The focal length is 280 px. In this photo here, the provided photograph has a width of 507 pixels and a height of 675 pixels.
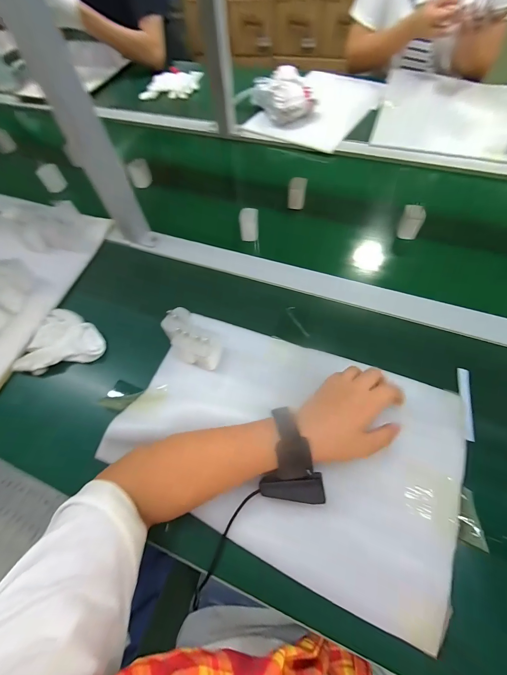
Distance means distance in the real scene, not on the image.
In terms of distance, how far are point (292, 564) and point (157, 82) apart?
128.1cm

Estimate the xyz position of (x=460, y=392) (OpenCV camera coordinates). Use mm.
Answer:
(283, 76, 384)

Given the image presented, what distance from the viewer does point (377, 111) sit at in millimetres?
768

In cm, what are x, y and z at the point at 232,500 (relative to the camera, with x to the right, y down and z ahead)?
(-2.4, 18.7, 32.2)

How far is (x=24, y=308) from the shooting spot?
49.1 centimetres

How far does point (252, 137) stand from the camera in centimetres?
73.0

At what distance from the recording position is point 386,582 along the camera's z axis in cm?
27.9

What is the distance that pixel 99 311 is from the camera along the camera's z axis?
1.559 ft

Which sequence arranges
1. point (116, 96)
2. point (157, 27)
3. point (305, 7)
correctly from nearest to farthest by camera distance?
1. point (157, 27)
2. point (116, 96)
3. point (305, 7)

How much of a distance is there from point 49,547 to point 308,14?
247.6 centimetres

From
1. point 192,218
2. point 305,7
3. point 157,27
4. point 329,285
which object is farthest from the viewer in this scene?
point 305,7

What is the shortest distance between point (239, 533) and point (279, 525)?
0.045m

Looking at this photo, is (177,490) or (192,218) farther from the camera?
(192,218)

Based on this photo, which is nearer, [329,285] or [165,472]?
[165,472]

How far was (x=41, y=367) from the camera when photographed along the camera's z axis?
0.427m

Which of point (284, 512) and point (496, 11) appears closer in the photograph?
point (284, 512)

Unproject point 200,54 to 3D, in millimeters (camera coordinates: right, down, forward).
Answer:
(-301, -1597, 1586)

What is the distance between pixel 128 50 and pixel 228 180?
1.875ft

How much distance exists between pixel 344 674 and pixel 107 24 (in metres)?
1.534

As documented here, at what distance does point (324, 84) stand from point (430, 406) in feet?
3.366

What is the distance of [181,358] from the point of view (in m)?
0.408

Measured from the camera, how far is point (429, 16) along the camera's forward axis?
0.714 m

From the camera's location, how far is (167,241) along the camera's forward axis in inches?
23.04
